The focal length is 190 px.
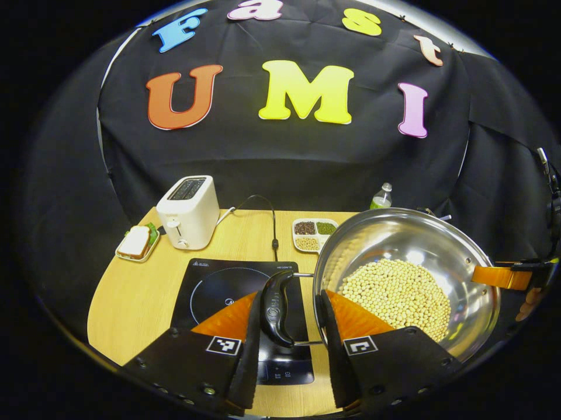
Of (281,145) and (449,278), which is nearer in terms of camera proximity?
(449,278)

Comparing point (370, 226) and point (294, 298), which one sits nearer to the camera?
point (370, 226)

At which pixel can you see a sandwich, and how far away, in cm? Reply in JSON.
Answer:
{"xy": [137, 242], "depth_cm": 41.9}

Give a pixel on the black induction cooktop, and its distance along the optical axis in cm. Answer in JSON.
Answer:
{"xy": [217, 286], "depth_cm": 33.5}

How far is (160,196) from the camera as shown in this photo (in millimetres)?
683

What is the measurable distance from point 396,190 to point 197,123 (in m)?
0.835

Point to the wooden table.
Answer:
(124, 297)

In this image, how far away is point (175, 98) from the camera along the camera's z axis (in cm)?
47.8

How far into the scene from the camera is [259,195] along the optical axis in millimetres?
723

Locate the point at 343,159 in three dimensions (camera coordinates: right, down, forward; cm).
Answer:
(23.7, -22.0, 65.6)

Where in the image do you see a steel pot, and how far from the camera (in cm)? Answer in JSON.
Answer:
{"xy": [428, 245], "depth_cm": 19.7}

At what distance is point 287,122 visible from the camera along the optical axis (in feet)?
1.917

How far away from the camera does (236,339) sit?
0.217 ft

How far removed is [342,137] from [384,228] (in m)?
0.530

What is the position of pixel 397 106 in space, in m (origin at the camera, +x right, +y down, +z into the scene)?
(0.434, -0.458, 0.503)

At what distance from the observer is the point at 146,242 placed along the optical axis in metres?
0.431

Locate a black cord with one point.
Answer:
(274, 227)

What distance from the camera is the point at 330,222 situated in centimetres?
59.5

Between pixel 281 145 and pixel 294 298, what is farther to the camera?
pixel 281 145

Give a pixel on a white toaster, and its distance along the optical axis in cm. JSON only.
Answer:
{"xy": [188, 210], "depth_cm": 40.7}

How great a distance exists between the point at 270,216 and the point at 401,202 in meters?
0.564

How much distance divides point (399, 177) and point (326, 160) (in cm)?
32.2

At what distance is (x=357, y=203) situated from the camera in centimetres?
75.8
